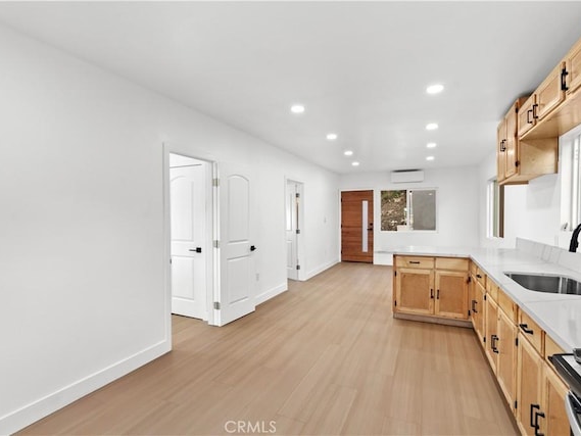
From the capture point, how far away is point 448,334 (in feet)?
11.3

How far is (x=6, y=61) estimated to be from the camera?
1913 mm

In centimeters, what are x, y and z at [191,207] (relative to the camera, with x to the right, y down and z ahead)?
(-126, -13, 390)

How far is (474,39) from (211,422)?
303 cm

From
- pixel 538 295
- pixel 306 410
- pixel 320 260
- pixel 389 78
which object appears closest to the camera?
pixel 538 295

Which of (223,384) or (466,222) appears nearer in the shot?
(223,384)

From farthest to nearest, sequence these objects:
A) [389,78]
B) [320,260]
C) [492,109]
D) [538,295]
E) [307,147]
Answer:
1. [320,260]
2. [307,147]
3. [492,109]
4. [389,78]
5. [538,295]

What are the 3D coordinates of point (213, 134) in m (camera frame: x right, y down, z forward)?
(-0.91, -1.00, 3.66)

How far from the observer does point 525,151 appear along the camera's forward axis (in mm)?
2854

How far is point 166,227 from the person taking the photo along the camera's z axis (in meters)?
3.00

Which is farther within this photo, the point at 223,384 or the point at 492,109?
the point at 492,109

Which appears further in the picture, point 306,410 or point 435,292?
point 435,292

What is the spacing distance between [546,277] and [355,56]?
87.4 inches

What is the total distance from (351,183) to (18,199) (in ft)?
23.9

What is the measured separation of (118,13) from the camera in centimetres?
178

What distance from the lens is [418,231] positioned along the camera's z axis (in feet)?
25.4

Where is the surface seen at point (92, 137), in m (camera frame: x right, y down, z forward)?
(-1.52, -0.62, 2.37)

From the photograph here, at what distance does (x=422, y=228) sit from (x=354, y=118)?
5.06 metres

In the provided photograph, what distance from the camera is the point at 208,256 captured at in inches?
147

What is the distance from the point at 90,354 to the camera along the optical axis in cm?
234

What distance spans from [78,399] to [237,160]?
2.93 meters

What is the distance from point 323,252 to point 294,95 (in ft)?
16.2

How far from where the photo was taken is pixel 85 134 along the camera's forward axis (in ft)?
7.61
